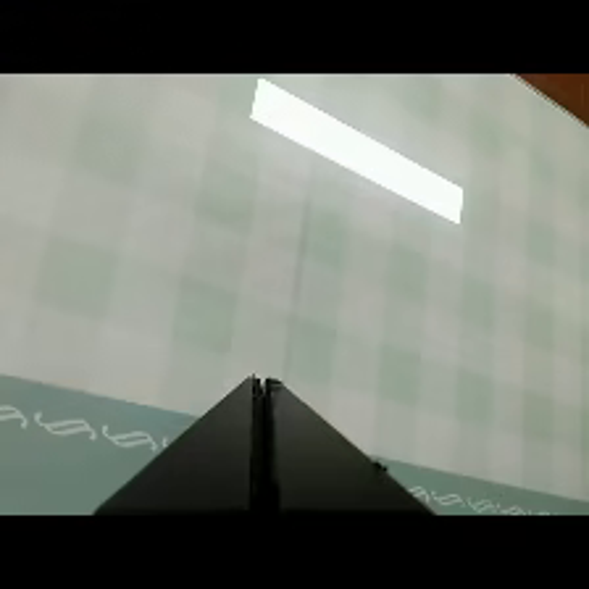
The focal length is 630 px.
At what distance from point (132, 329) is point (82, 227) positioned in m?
0.063

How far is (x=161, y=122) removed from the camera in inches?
15.25

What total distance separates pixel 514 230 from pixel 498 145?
78 mm

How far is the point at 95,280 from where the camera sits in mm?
348

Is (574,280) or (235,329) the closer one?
(235,329)

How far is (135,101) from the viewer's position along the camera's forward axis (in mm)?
380

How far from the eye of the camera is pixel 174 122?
1.286ft

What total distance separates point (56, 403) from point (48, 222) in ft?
0.318

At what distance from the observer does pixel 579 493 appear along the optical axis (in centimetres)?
53.5

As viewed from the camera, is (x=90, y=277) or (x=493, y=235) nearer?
(x=90, y=277)

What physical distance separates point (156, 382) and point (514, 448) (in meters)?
0.305

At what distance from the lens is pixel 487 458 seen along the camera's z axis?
1.590 feet

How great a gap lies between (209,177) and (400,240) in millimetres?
162

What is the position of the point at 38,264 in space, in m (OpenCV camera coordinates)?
(-0.124, -0.021, 0.333)

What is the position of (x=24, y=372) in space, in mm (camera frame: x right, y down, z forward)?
(-126, 34, 319)

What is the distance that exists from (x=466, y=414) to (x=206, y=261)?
0.238m

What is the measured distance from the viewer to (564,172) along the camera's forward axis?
614 mm

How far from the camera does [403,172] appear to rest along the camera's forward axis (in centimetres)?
49.4

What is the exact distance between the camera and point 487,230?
53.6cm

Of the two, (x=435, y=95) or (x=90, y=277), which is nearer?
(x=90, y=277)

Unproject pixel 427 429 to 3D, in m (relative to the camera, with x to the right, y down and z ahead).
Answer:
(0.111, 0.091, 0.457)
